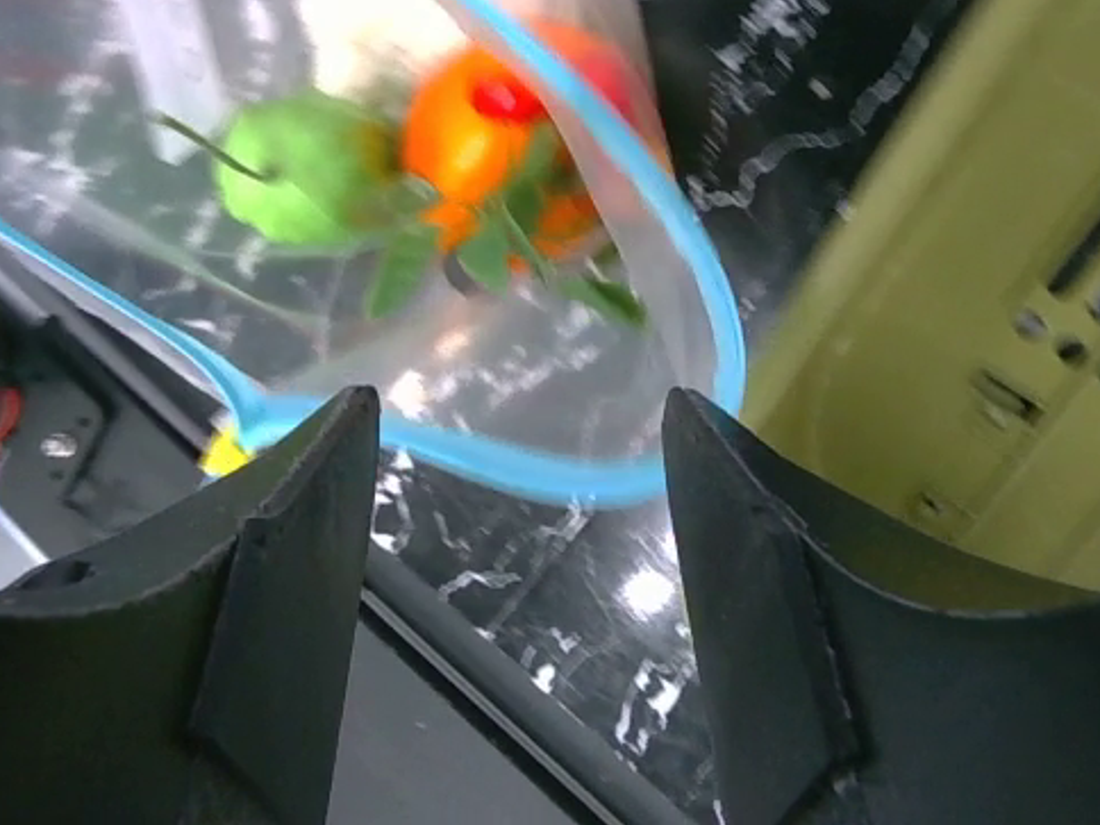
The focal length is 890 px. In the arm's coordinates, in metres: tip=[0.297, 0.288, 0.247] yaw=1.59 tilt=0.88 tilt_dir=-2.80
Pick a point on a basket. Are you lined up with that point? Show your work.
Basket: at (1007, 355)
Where the gripper would land if lowered straight down: (728, 310)
Error right in the image ~ 0.102 m
Error up in the image ~ -0.014 m
Image right, in the arm's axes = (cos(yaw), sin(yaw)) = (cos(1.59), sin(1.59)) = (-0.019, 1.000)
Image up, in the arm's axes = (-sin(yaw), cos(yaw)) = (-1.000, -0.019)
Move = error right * image right + error up * image up = 0.102 * (-0.019, 1.000) + (-0.014) * (-1.000, -0.019) = (0.012, 0.102) m
Goal = tip + move = (0.297, 0.288) + (0.012, 0.102) = (0.309, 0.390) m
Distance to move = sqrt(0.012**2 + 0.102**2) = 0.103 m
Lined up (within 0.02 m)? 0.103 >= 0.02, so no
